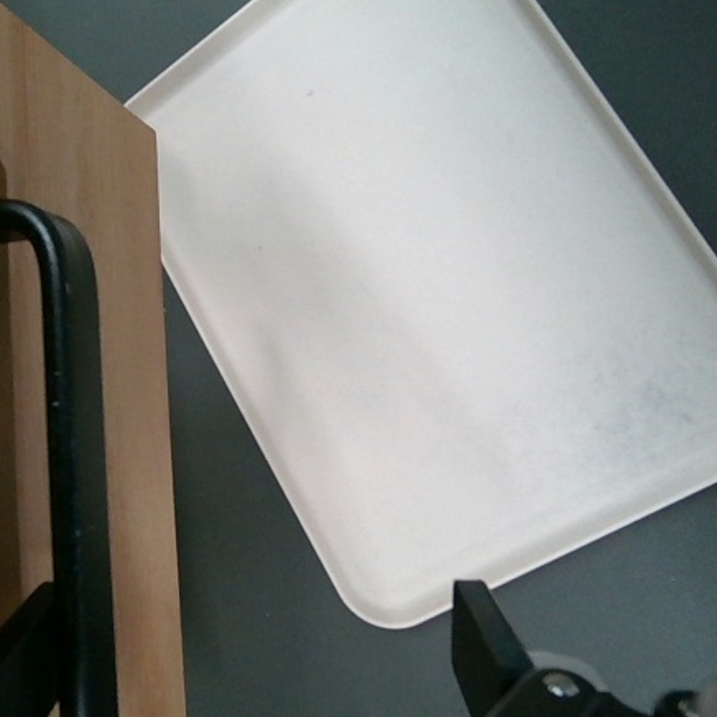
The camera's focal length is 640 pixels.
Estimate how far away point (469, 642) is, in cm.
11.9
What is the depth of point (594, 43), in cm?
34.6
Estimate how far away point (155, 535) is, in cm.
21.7
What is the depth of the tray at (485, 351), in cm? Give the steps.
Physical size ≈ 27.1 cm
Edge pixels: (224, 377), (642, 155)
Apparent size = √((642 - 224)² + (377 - 155)²) = 473 px
Distance = focal length · physical size / apparent size = 640 · 27.1 / 473 = 36.7 cm
